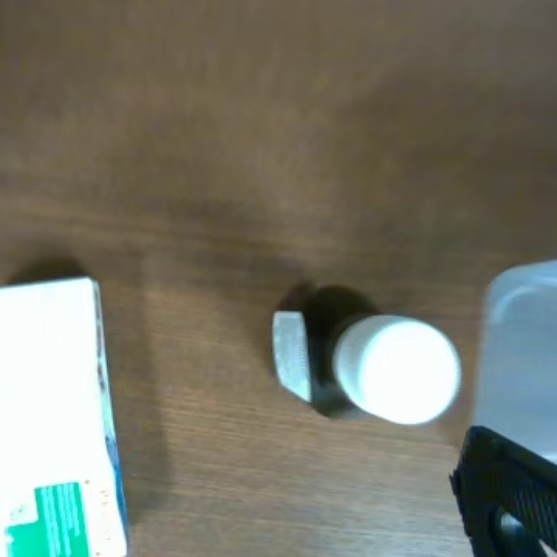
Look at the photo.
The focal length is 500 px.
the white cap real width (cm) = 3.5
